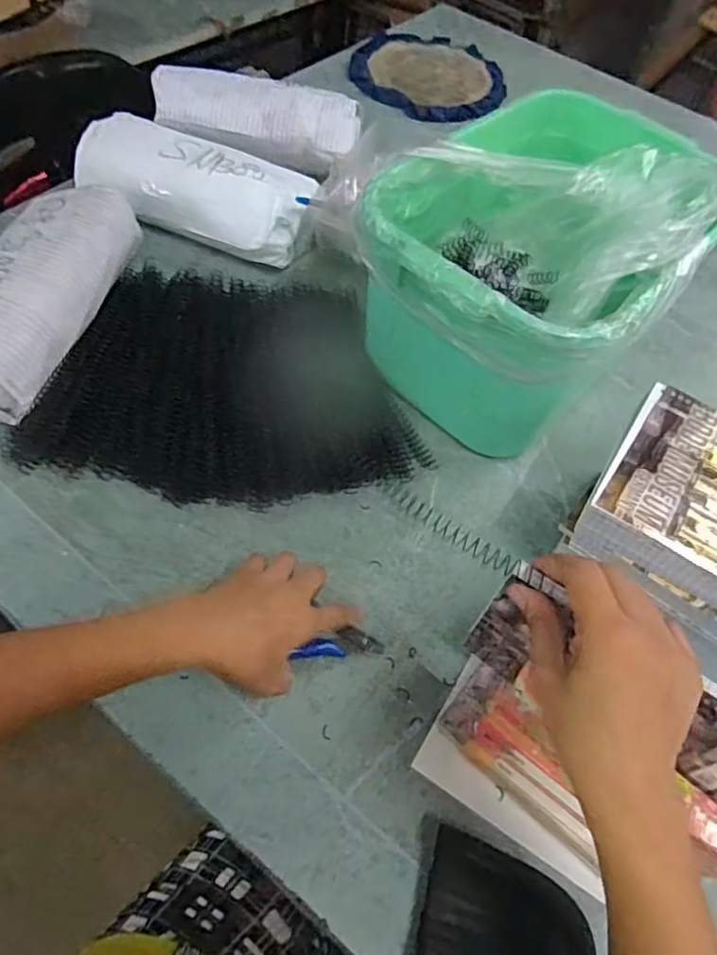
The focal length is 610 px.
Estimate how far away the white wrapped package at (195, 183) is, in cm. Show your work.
Endpoints: (76, 147), (308, 234)
Actual span ≈ 28.8 cm
Apparent span = sqrt((308 - 76)^2 + (234 - 147)^2) = 248 px
Depth = focal length * actual span / apparent span = 610 * 28.8 / 248 = 70.8 cm
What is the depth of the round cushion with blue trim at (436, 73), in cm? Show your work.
Endpoints: (347, 71), (506, 88)
Actual span ≈ 26.3 cm
Apparent span = sqrt((506 - 347)^2 + (88 - 71)^2) = 160 px
Depth = focal length * actual span / apparent span = 610 * 26.3 / 160 = 100.3 cm
